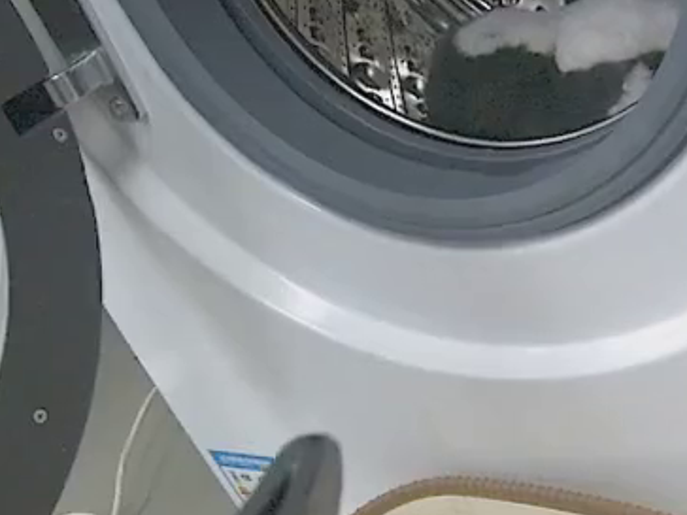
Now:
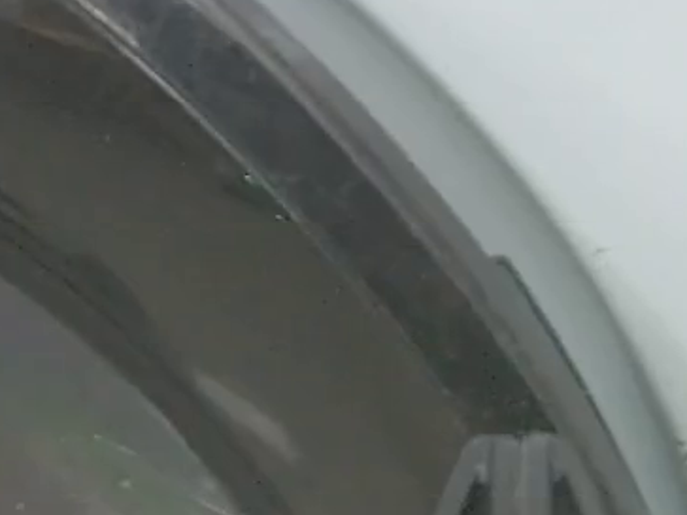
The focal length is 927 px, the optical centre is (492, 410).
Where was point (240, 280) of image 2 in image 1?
out of view
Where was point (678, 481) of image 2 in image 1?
out of view
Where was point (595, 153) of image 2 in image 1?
out of view
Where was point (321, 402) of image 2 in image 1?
out of view
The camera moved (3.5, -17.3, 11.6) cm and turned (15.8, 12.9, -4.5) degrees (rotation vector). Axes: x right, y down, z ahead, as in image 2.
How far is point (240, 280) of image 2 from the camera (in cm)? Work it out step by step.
Same point in image 1: out of view, so can't triangulate
Depth by eye ≈ 16.4 cm
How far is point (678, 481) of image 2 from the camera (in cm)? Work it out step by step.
Same point in image 1: out of view, so can't triangulate
Depth by eye ≈ 20.0 cm
